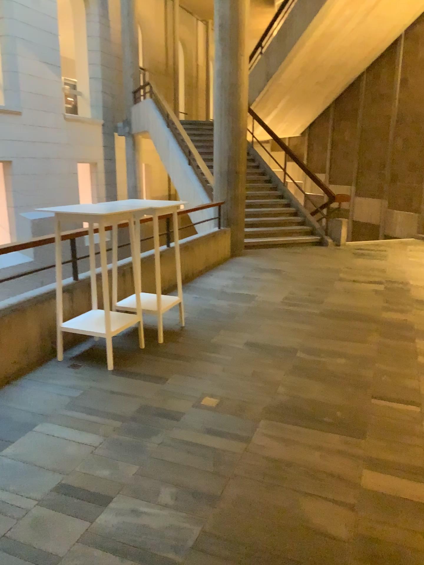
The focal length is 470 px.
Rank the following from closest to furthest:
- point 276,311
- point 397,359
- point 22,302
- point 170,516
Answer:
point 170,516
point 22,302
point 397,359
point 276,311

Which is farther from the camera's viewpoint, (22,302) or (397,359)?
(397,359)

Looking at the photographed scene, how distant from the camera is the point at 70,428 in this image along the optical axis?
2.73 metres

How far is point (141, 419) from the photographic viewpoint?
2.84m

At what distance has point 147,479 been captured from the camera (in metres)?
2.29

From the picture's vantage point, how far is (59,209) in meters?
3.21

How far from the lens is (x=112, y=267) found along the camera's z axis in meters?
3.91

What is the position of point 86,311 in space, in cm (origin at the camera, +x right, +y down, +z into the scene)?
(-110, 31, 412)

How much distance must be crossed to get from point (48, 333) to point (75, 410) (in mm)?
992

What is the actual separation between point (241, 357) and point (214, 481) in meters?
1.52

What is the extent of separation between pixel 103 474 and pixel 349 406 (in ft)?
5.19

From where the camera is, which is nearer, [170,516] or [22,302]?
[170,516]

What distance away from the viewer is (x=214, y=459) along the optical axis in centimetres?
245

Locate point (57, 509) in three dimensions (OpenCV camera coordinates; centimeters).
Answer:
(-68, 104, 209)

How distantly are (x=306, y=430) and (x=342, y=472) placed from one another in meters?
0.40

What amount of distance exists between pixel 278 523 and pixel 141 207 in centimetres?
232

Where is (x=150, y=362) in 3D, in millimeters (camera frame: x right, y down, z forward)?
(-474, 666, 3641)

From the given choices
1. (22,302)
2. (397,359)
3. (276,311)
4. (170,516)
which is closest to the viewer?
(170,516)

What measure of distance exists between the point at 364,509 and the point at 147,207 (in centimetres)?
244

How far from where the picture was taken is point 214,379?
3369mm

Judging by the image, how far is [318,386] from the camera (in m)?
3.28

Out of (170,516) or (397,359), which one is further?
(397,359)

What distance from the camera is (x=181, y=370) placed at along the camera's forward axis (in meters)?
3.50
